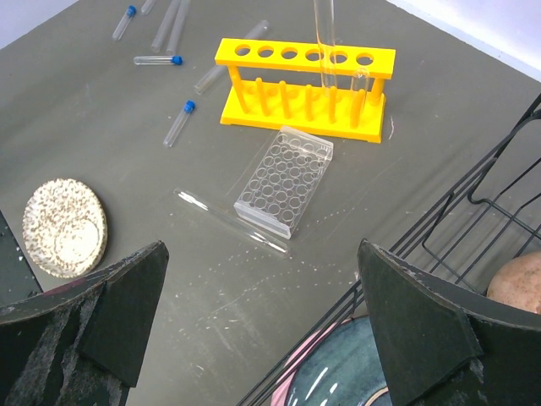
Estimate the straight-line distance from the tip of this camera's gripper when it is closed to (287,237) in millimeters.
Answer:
270

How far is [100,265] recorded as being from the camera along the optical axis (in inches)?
17.25

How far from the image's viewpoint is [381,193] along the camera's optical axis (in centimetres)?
43.0

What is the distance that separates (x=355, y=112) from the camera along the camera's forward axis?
43.8 cm

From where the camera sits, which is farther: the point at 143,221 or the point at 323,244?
the point at 143,221

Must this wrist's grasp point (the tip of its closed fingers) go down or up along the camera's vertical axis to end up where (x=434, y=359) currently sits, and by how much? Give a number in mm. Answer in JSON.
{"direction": "down", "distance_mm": 19}

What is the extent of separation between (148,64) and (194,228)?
0.33 meters

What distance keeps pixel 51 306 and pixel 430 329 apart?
9.4 centimetres

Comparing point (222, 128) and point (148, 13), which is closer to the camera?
point (222, 128)

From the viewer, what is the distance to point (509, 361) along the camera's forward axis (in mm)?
57

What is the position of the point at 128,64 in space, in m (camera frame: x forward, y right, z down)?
(0.586, -0.252, -0.252)

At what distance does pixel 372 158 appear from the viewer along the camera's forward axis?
452 mm

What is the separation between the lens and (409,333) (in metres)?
0.10

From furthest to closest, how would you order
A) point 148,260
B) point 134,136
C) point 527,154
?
point 134,136, point 527,154, point 148,260

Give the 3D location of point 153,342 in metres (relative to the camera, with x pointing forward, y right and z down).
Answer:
(0.391, -0.139, 0.163)

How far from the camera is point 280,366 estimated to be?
362mm

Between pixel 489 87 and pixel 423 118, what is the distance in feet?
0.37

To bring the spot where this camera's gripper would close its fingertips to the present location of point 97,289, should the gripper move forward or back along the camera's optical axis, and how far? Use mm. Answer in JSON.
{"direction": "back", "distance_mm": 57}

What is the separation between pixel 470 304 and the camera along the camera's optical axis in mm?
81

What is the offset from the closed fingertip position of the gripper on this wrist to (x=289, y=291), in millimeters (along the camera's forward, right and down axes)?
(246, 27, 82)

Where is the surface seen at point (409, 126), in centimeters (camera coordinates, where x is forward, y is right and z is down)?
(46.5, 19.7, -11.2)

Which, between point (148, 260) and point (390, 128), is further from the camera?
point (390, 128)

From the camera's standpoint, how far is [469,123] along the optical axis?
1.495 ft

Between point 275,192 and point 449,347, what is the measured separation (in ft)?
1.13

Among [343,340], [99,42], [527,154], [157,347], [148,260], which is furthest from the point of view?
[99,42]

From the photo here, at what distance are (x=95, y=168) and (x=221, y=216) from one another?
0.22 meters

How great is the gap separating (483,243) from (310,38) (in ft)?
1.35
